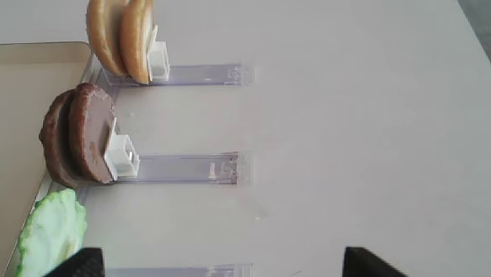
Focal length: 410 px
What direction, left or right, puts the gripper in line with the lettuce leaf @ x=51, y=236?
The lettuce leaf @ x=51, y=236? left.
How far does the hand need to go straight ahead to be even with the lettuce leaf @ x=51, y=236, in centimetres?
I'd say 14.7 centimetres.
